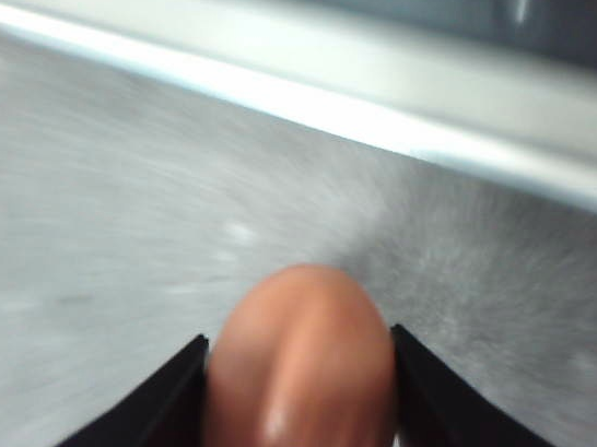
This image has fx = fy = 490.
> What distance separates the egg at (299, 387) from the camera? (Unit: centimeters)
8.7cm
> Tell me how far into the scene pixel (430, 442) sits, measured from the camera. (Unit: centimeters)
8.5cm
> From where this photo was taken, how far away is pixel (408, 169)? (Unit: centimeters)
18.1cm
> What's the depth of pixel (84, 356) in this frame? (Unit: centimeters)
18.1cm
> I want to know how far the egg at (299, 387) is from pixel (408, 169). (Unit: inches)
4.5in
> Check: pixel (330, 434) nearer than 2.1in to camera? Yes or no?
no
